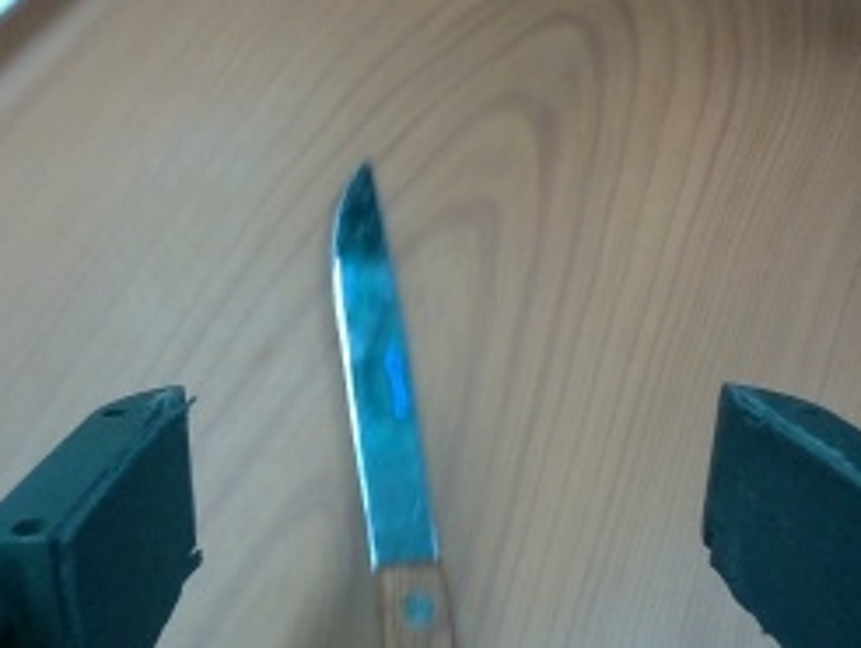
What's the actual width across the shiny blade at column 369, row 313? In centimetres, please.
1.4cm
how far between the knife at column 393, row 541 and the shiny blade at column 369, row 313
In centimetres, please.
5.6cm
